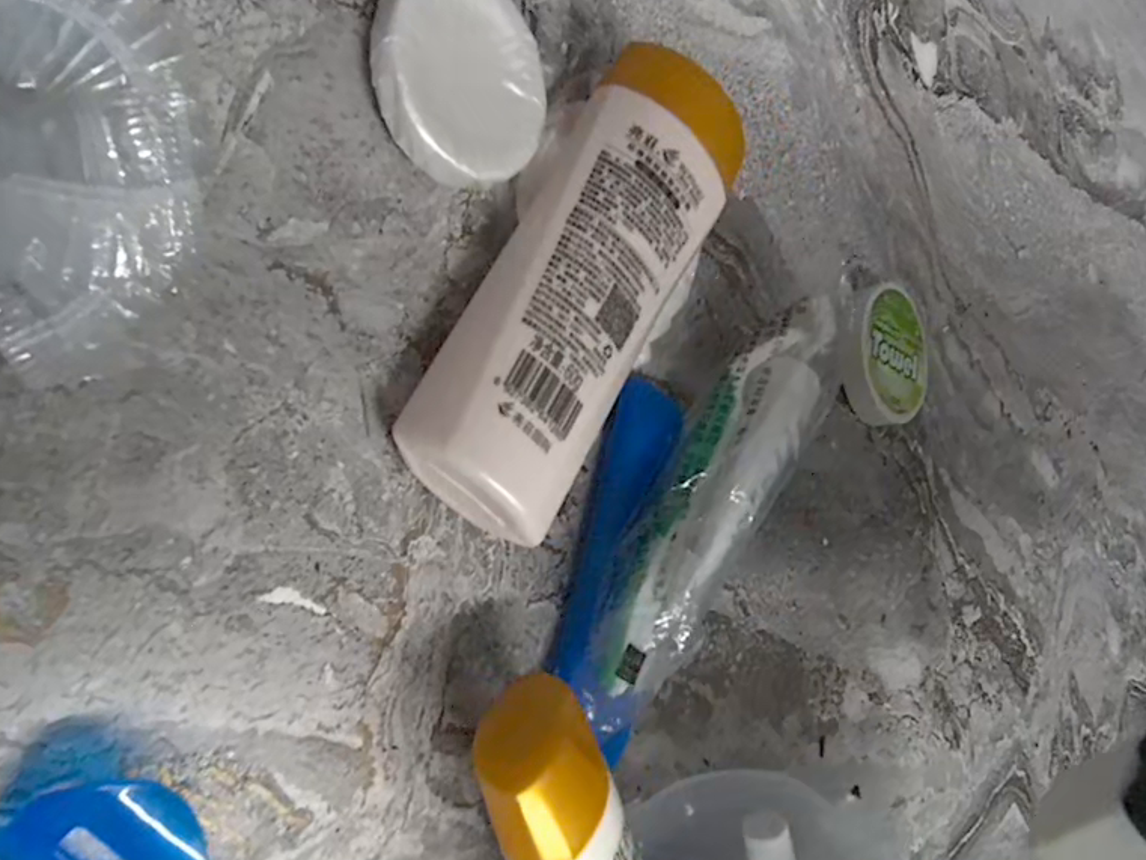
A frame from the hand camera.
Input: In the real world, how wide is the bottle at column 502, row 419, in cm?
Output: Just about 4.0 cm.
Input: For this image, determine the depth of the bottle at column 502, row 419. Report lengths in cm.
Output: The camera is 22.1 cm from the bottle at column 502, row 419.
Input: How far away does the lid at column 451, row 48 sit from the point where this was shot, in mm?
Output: Around 223 mm.
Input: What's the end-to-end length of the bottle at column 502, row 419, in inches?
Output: Roughly 4.9 in at its longest.
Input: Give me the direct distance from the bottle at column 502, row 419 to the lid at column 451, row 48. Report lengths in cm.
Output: I get 7.7 cm.
